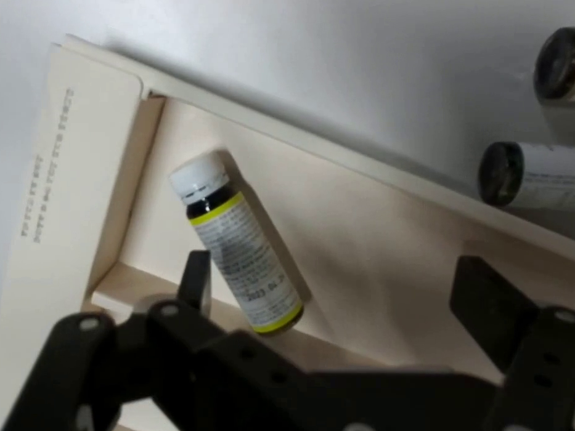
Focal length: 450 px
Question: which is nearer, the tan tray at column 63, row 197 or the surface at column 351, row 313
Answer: When the tan tray at column 63, row 197 and the surface at column 351, row 313 are compared by distance to the camera, the closer is the tan tray at column 63, row 197.

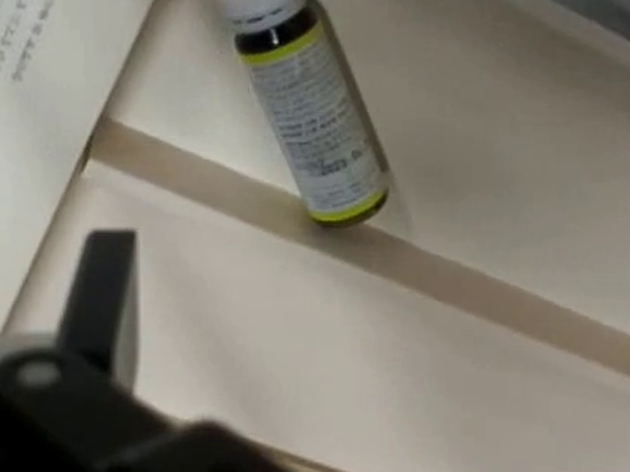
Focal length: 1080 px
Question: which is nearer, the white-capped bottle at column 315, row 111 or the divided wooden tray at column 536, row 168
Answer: When the white-capped bottle at column 315, row 111 and the divided wooden tray at column 536, row 168 are compared by distance to the camera, the closer is the white-capped bottle.

